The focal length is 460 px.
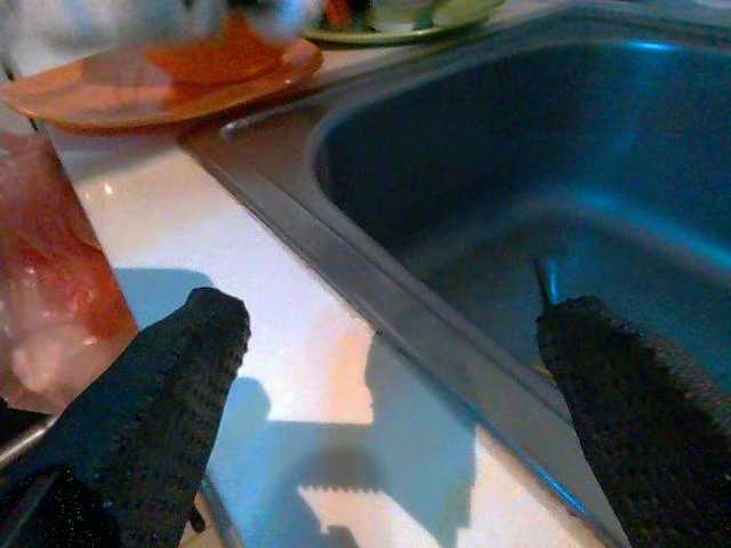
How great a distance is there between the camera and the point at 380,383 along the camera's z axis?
0.470ft

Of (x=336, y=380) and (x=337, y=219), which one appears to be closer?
(x=336, y=380)

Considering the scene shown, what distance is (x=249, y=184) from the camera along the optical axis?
9.49 inches

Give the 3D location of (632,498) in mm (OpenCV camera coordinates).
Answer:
(44, 38, 74)

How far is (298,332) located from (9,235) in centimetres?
43.7

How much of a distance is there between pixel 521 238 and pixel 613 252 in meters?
0.083

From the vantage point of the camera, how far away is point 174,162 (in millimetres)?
269

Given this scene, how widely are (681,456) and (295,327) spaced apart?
4.79 inches

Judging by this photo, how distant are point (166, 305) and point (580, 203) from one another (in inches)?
15.97

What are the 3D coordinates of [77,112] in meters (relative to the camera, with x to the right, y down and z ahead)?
(-0.197, -0.105, 0.310)

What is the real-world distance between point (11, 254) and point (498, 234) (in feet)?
1.579

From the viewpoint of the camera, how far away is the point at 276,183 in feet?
0.784

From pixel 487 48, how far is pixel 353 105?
0.149m

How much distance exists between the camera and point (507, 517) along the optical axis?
0.111 m

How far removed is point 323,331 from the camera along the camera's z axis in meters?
0.161

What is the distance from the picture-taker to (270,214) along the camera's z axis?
0.218 meters

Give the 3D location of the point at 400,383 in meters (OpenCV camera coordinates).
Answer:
(0.011, 0.036, 0.143)

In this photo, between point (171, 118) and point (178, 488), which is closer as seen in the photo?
point (178, 488)

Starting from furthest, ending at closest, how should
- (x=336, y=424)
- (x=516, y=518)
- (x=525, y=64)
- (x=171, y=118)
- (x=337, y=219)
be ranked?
(x=525, y=64) > (x=171, y=118) > (x=337, y=219) > (x=336, y=424) > (x=516, y=518)

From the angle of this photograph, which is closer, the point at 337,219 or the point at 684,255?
the point at 337,219

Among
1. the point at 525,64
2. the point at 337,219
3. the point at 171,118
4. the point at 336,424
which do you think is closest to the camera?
the point at 336,424

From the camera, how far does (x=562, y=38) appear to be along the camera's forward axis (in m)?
0.396

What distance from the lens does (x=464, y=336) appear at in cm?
15.3
